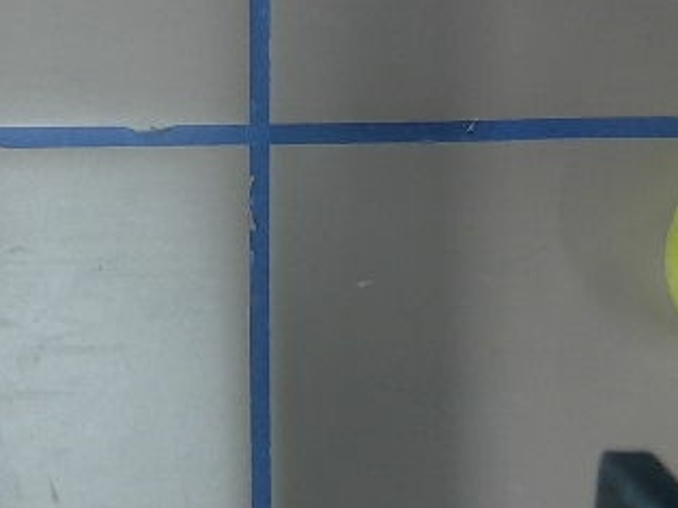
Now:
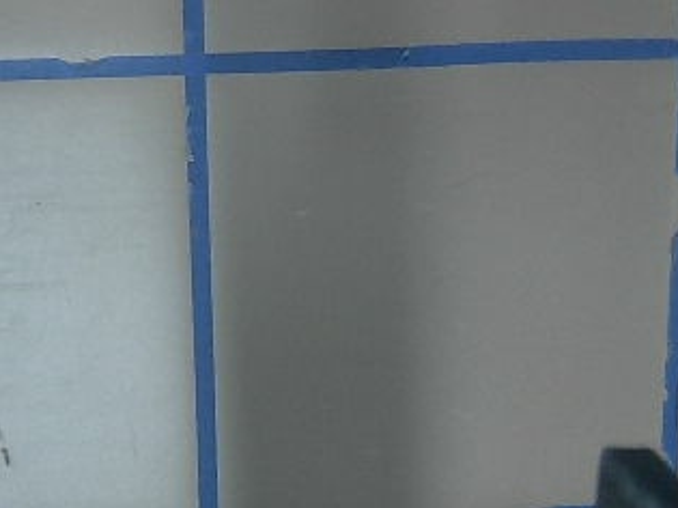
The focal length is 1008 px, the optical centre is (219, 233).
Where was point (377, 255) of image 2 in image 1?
[437, 327]
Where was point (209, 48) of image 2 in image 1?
[274, 119]
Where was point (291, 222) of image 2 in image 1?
[352, 293]
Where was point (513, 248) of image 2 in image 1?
[575, 324]
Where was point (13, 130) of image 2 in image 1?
[78, 195]
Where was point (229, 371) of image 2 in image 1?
[285, 439]
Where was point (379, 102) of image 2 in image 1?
[443, 175]
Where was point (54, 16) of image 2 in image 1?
[122, 85]
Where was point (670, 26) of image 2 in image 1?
out of view
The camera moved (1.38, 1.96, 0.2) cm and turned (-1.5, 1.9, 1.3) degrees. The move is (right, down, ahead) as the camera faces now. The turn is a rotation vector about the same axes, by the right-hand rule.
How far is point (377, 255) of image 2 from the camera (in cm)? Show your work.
Match in image 1: (437, 327)
Lens distortion: small
Without the rotation = (437, 327) rotated by (1.5, -1.9, -1.3) degrees = (404, 295)
Parallax in y = 295 − 255 = 40 px
Pixels from centre = 295 − 233 = 62 px
Depth = (focal length × move down − pixels from centre × move ahead) / parallax = (1008 × 1.96 − 62 × 0.2) / 40 = (1975.68 − 12.4) / 40 = 1963.28 / 40 = 49.1 cm
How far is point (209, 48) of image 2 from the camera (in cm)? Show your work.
Match in image 1: (274, 119)
Lens distortion: small
Without the rotation = (274, 119) rotated by (1.5, -1.9, -1.3) degrees = (238, 91)
Parallax in y = 91 − 48 = 43 px
Pixels from centre = 91 − 233 = -142 px
Depth = (focal length × move down − pixels from centre × move ahead) / parallax = (1008 × 1.96 − (-142) × 0.2) / 43 = (1975.68 − (-28.4)) / 43 = 2004.08 / 43 = 46.6 cm
